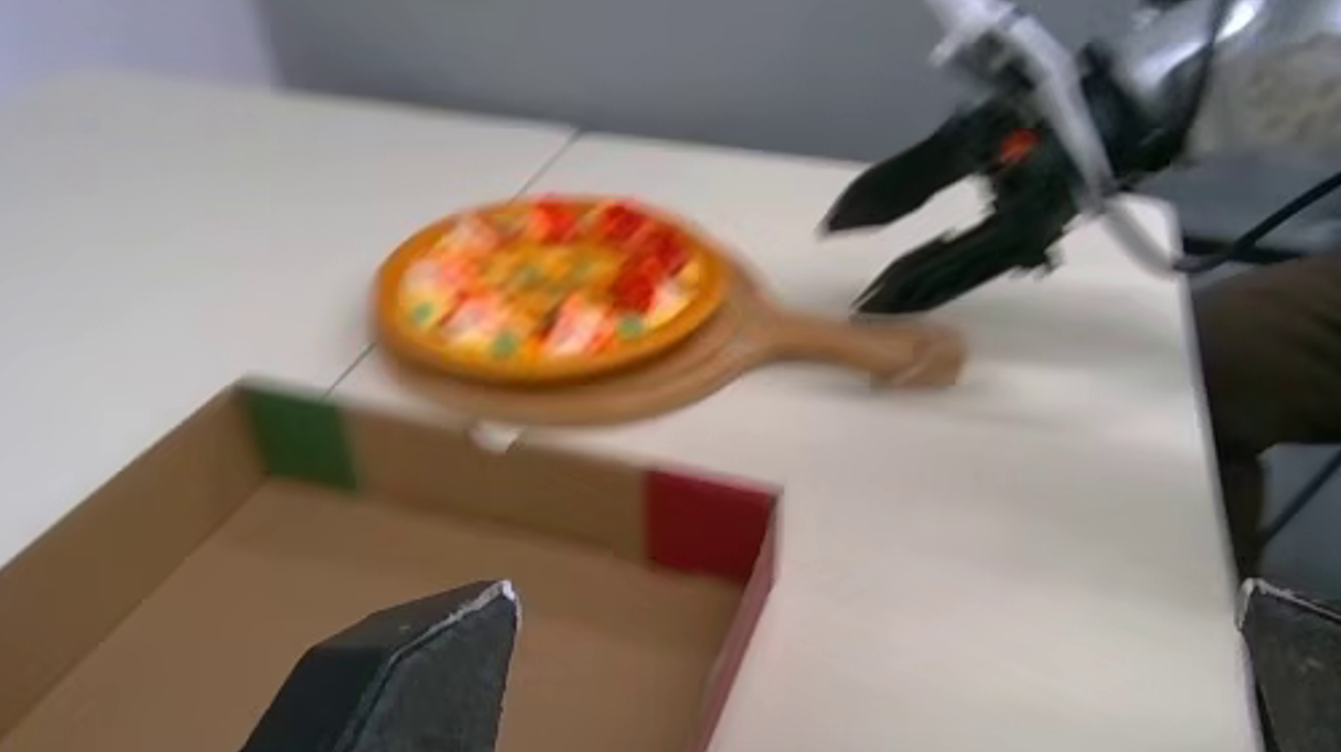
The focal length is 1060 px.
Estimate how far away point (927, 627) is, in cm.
37.6
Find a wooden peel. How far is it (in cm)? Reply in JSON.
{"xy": [750, 333], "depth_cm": 50.6}
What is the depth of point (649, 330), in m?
0.48
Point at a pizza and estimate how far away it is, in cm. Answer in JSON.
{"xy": [555, 287], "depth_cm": 50.0}
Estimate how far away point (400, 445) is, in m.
0.39
